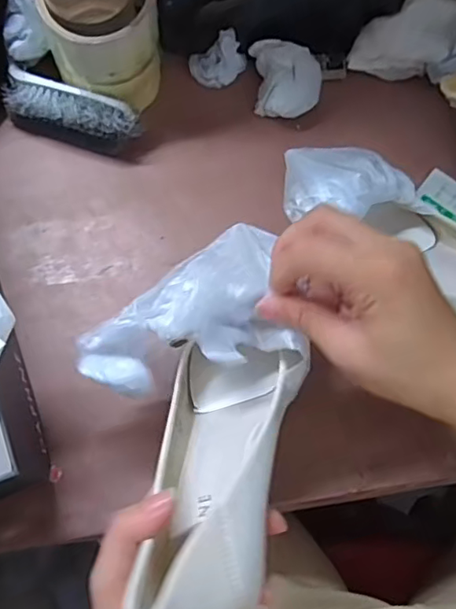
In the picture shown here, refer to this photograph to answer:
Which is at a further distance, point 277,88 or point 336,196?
point 277,88

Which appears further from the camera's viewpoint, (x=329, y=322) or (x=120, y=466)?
(x=120, y=466)

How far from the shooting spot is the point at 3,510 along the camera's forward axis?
1.251ft

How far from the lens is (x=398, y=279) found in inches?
10.24

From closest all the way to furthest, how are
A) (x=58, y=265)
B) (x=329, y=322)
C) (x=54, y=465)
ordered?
1. (x=329, y=322)
2. (x=54, y=465)
3. (x=58, y=265)

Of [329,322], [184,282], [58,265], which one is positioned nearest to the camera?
[329,322]

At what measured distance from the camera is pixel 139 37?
0.414 meters

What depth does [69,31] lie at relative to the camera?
0.392m

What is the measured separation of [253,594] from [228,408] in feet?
0.399

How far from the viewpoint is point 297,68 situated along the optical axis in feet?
1.530

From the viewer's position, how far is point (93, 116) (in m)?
0.431

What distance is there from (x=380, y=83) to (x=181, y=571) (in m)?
0.421

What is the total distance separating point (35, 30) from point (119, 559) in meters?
0.378

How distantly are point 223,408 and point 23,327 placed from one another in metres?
0.170

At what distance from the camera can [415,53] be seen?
473mm

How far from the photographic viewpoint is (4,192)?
0.449 meters

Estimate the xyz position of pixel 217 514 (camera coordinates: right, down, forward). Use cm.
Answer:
(-0.5, 9.4, 25.2)

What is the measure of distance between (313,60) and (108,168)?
19.0 cm

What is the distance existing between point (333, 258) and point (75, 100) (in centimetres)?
27.1

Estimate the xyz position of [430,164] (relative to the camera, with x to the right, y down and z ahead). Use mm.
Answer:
(164, -113, 475)

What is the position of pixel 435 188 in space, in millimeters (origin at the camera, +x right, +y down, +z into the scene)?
(167, -93, 471)

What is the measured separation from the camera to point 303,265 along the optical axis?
0.899 ft

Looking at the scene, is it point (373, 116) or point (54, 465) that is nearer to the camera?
point (54, 465)
